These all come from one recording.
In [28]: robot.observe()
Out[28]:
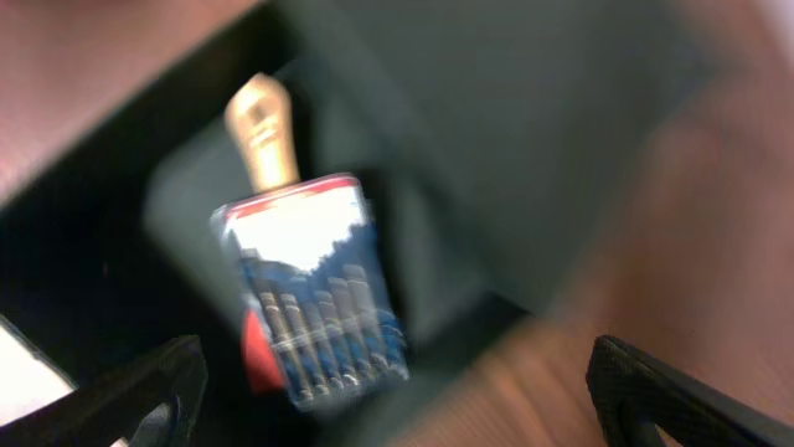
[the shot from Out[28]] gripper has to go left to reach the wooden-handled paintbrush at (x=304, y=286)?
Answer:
yes
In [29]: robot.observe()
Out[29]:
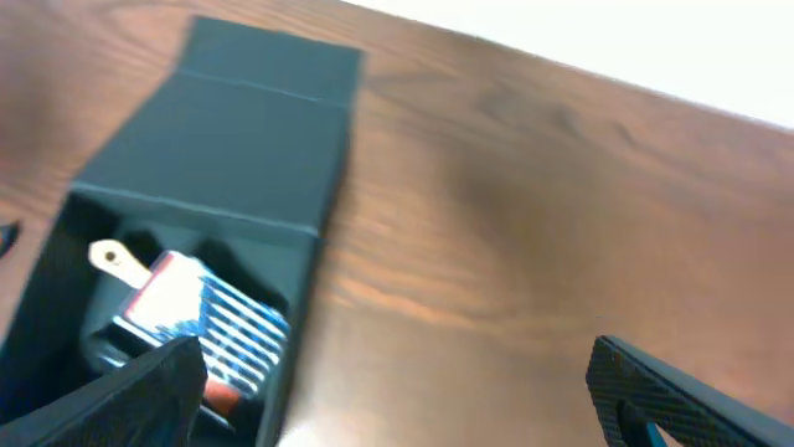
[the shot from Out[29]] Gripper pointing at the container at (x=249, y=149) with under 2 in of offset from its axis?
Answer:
no
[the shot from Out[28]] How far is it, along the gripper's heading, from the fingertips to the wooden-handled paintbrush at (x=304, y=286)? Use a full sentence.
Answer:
The forward offset of the wooden-handled paintbrush at (x=304, y=286) from the gripper's fingertips along the gripper's axis is 4.7 in.
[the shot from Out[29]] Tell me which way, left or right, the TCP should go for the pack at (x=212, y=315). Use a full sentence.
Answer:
Relative to the end effector, the pack at (x=212, y=315) falls on the left.
